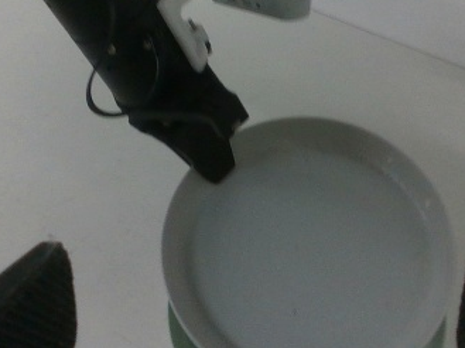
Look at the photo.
**Question:** The grey bowl seen at [311, 242] is on the left or the right of the end effector? Write null for anything that's not in the picture.
**Answer:** right

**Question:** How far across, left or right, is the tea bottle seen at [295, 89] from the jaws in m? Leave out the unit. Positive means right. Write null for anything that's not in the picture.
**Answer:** null

